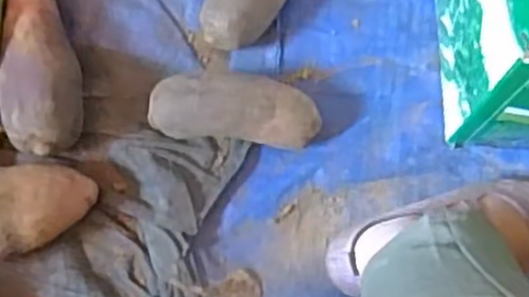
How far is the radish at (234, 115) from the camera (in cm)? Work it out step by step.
Edge pixels: (148, 102), (321, 118)
True span ≈ 16.7 cm
Apparent span = √((321 − 148)² + (118 − 102)²) = 174 px
Focal length ≈ 730 px
Distance from the camera = focal length × true span ÷ apparent span = 730 × 16.7 ÷ 174 = 70.1 cm
